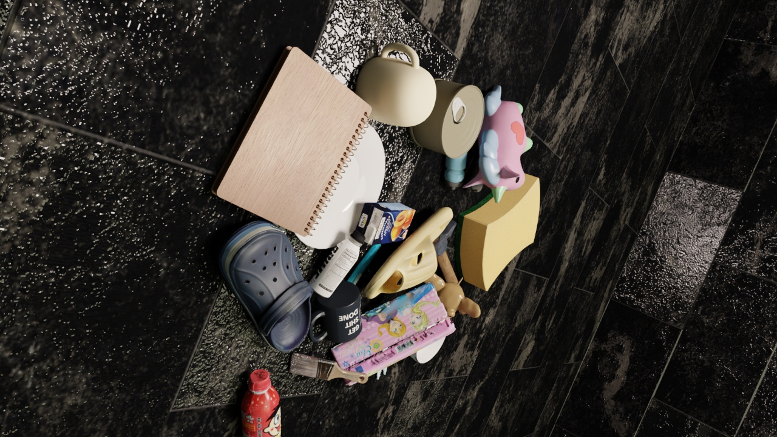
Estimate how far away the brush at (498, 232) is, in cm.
130.8
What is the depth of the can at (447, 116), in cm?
97.7
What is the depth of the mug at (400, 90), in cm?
82.9
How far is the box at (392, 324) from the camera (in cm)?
105.9
